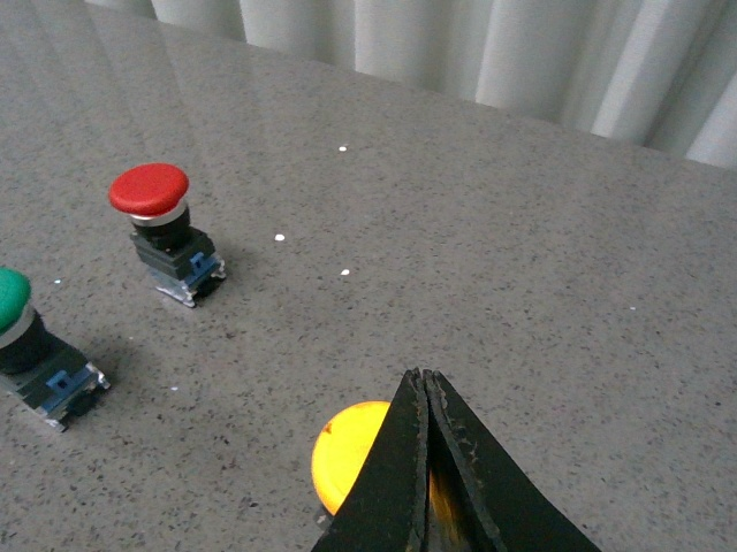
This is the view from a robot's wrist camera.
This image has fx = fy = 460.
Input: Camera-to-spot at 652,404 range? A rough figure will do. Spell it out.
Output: Twenty-four centimetres.
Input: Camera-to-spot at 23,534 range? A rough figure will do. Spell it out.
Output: Nineteen centimetres.
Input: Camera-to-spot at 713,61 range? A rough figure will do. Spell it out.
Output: Thirty-seven centimetres.
